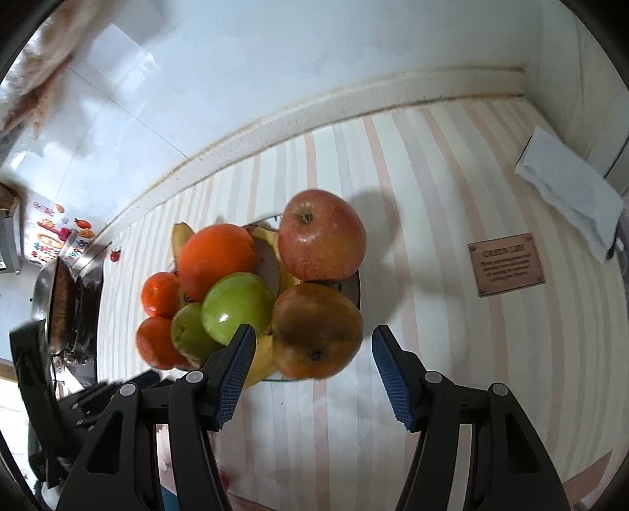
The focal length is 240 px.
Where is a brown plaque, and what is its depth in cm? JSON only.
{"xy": [507, 264], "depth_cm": 15.8}
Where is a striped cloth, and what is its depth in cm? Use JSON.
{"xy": [432, 177], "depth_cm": 20.9}
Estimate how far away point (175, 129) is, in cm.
27.1
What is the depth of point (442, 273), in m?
0.18
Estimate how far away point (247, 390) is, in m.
0.22
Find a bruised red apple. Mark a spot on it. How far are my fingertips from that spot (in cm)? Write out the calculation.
Where the fingertips would meet: pixel (314, 334), depth ≈ 12.9 cm
Bruised red apple: pixel (316, 330), depth ≈ 12.3 cm
Ahead = object depth - fingertip depth = 12.3 - 12.9 = -0.6 cm
Right of the fingertips ≈ 0.1 cm
Down from the fingertips ≈ -0.4 cm
Total distance = sqrt(ahead^2 + right^2 + down^2) = sqrt((-0.6)^2 + 0.1^2 + (-0.4)^2) = 0.7 cm
